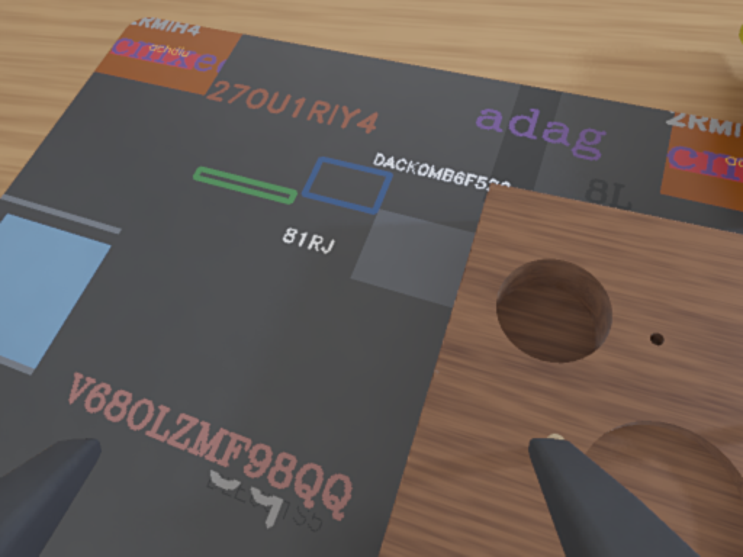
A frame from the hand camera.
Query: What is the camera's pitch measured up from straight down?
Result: 26 deg
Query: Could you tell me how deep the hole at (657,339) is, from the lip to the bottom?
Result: 0.007 m
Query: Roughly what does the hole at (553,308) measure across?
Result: 0.042 m
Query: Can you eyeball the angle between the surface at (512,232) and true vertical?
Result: 90 deg
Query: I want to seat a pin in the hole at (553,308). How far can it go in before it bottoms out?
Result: 0.024 m
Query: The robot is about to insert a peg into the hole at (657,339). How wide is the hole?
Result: 0.005 m
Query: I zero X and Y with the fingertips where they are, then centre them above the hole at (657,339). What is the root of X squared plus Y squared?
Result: 0.113 m
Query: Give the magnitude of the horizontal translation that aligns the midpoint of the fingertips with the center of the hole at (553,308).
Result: 0.093 m
